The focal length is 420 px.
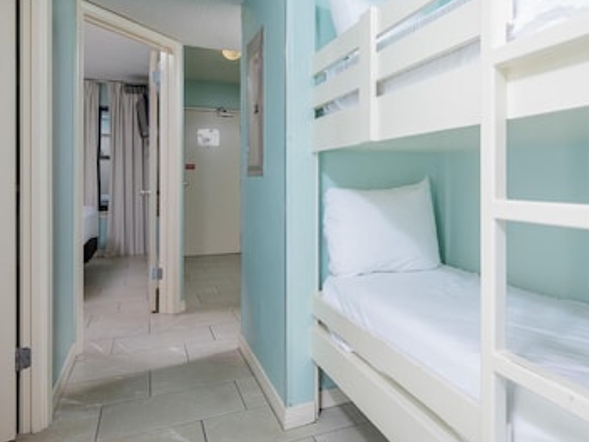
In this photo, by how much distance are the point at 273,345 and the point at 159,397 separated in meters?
0.61

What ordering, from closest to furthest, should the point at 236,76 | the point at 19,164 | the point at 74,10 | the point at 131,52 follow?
the point at 19,164 < the point at 74,10 < the point at 131,52 < the point at 236,76

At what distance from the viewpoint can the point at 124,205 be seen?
6.07 metres

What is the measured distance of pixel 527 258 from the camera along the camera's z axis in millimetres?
1698

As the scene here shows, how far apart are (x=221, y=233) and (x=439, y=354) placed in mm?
4987

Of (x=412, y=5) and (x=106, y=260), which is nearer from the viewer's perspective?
(x=412, y=5)

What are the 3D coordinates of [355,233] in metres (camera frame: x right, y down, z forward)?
(0.29, 0.05, 1.89)

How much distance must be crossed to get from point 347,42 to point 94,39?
11.1 ft

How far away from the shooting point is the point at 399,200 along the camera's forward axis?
2.02 meters

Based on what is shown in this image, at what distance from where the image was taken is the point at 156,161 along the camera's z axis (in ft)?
11.2

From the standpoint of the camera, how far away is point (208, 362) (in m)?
2.58

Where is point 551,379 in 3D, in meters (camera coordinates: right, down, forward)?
(0.43, 0.26, 0.67)

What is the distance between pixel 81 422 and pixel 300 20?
1.98 metres

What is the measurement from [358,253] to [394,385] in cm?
68

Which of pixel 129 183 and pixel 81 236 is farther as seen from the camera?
pixel 129 183

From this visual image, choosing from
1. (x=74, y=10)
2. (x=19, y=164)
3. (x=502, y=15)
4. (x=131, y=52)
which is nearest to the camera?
(x=502, y=15)

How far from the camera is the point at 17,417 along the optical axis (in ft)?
6.35

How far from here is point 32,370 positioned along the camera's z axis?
1.96m

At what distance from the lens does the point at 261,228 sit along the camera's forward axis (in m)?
2.25

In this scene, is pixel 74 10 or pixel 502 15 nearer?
pixel 502 15

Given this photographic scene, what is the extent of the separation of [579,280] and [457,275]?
1.60 feet

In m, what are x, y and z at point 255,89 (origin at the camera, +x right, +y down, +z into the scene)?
(-0.20, -0.74, 2.35)

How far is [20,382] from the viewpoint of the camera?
6.38 feet
